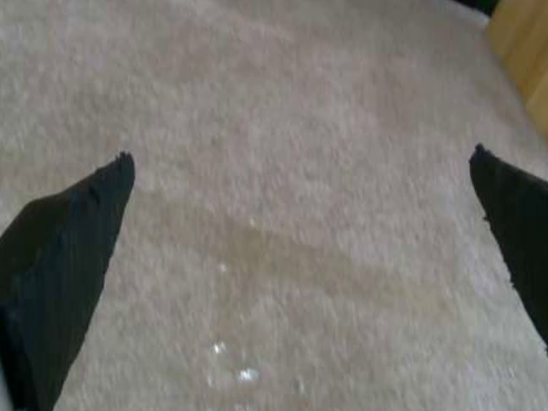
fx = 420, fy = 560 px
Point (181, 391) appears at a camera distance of thirty-two centimetres.
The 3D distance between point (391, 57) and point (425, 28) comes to nineteen centimetres.
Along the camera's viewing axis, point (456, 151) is sixty-four centimetres out.
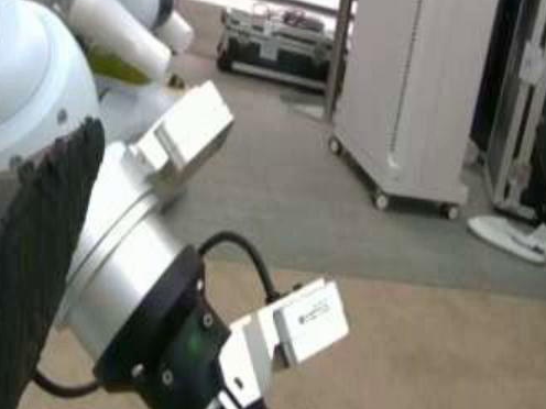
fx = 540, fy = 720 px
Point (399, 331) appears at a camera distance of one hundred twenty-six centimetres.
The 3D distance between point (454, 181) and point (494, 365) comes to seventy-seven centimetres.
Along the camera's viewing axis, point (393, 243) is one hundred sixty-eight centimetres out.
